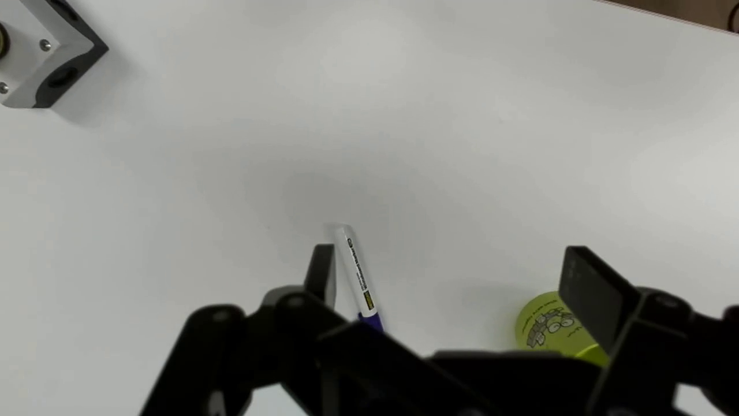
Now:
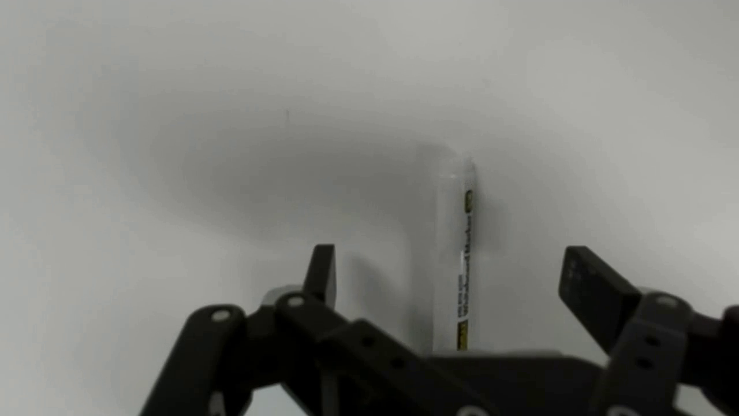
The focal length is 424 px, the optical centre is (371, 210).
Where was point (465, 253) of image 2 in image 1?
[357, 263]
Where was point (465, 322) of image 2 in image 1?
[368, 291]
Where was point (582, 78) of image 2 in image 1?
[382, 180]
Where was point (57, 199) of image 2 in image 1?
[185, 287]
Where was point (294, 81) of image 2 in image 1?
[268, 214]
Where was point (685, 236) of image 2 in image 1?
[452, 228]
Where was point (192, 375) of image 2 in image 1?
on the gripper
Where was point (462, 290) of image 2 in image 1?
[361, 278]
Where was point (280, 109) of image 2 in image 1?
[266, 226]
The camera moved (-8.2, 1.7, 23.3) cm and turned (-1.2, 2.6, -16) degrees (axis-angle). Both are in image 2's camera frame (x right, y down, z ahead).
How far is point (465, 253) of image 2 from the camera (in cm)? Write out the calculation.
In image 1: (357, 263)
Lens distortion: small
Corrected for the turn = (357, 263) rotated by (1.2, -2.6, 16) degrees = (325, 246)
Parallax in x = 325 − 465 = -140 px
Pixels from centre = 325 − 371 = -46 px
Depth = (focal length × move right − pixels from centre × move ahead) / parallax = (424 × (-8.2) − (-46) × 23.3) / (-140) = (-3476.8 − (-1071.8)) / (-140) = -2405 / (-140) = 17.2 cm
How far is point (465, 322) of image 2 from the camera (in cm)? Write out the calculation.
In image 1: (368, 291)
Lens distortion: small
Corrected for the turn = (368, 291) rotated by (1.2, -2.6, 16) degrees = (328, 276)
Parallax in x = 328 − 465 = -137 px
Pixels from centre = 328 − 371 = -43 px
Depth = (focal length × move right − pixels from centre × move ahead) / parallax = (424 × (-8.2) − (-43) × 23.3) / (-137) = (-3476.8 − (-1001.9)) / (-137) = -2474.9 / (-137) = 18.1 cm
